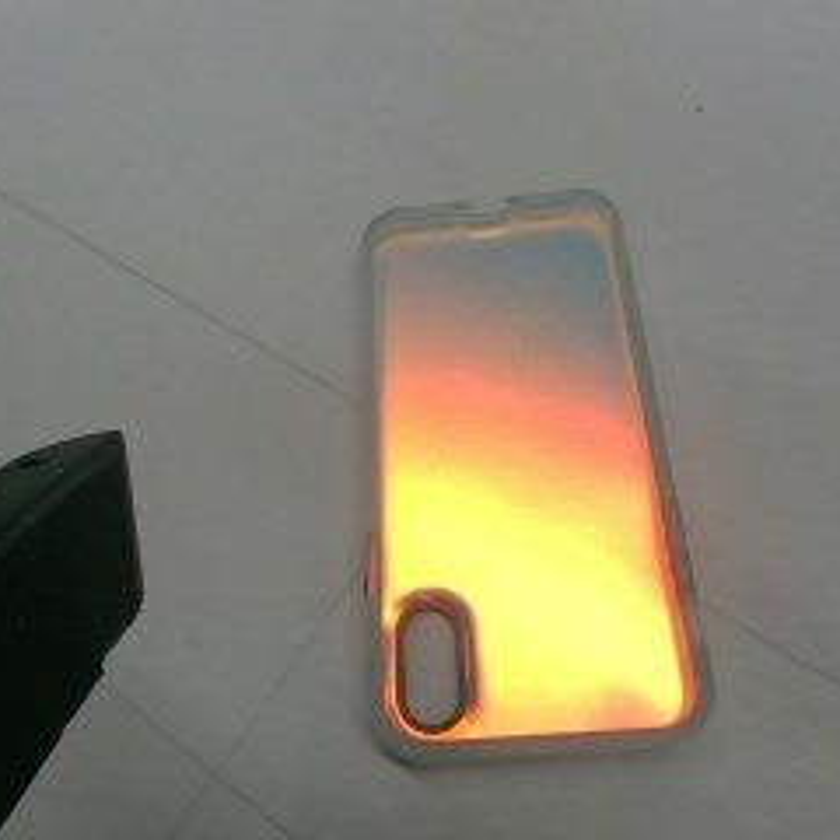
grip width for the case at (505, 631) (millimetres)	73
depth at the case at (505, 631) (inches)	7
